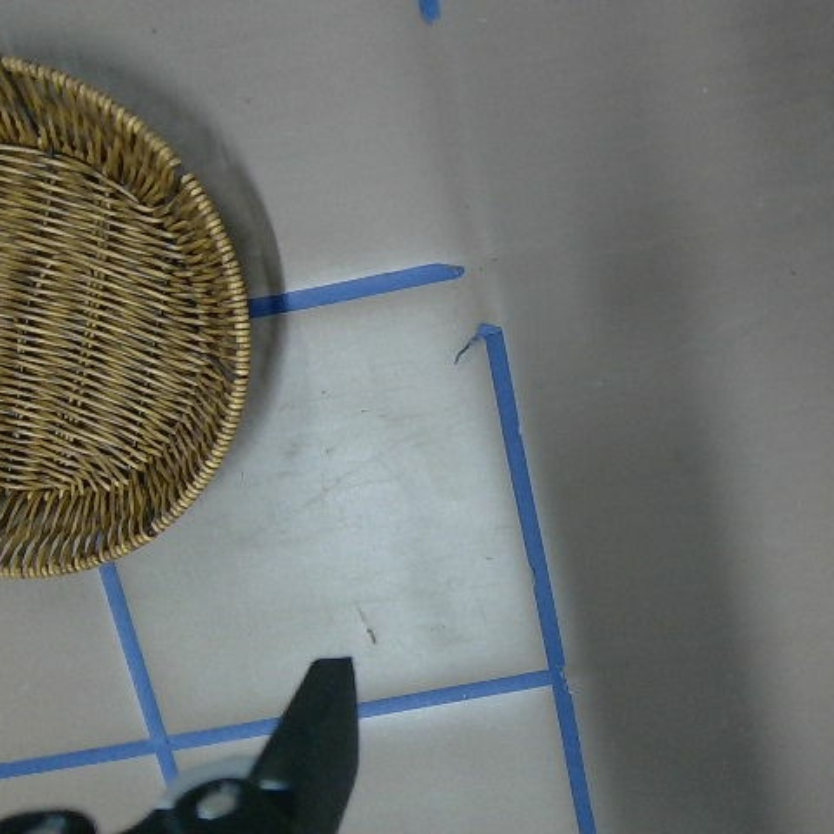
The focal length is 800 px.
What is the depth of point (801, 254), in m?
0.42
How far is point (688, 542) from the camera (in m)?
0.45
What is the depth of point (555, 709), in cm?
46.4
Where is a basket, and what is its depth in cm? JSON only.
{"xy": [98, 313], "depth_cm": 41.3}
